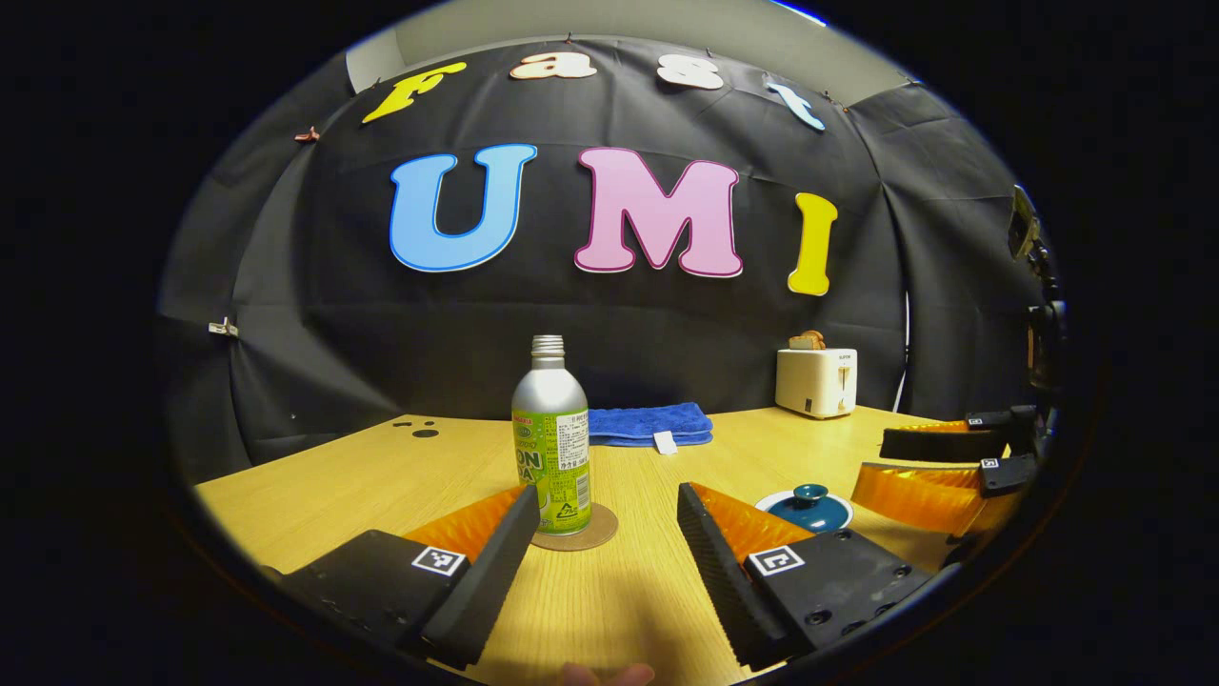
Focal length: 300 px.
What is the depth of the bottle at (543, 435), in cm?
21.9
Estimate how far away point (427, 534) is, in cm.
7.3
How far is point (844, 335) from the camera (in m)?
0.643
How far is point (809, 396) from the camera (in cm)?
56.4
